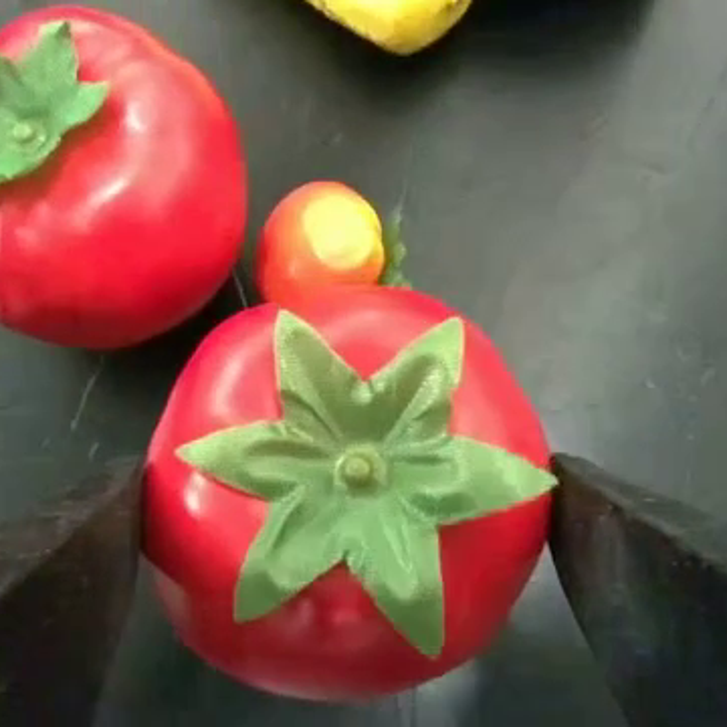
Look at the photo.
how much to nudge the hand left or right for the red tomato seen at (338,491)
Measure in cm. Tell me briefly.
0.3 centimeters to the left.
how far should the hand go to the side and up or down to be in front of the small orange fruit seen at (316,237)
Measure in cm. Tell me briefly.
I'd say 0.4 centimeters to the left and 3.6 centimeters up.
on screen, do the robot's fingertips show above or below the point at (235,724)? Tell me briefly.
The robot's fingertips appear above the point at (235,724) in the shot.
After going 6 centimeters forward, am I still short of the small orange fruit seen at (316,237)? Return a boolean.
false
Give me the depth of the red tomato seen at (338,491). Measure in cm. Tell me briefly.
About 9.0 centimeters.
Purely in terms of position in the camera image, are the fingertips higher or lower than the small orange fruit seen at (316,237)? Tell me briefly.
The fingertips are lower in the camera image.
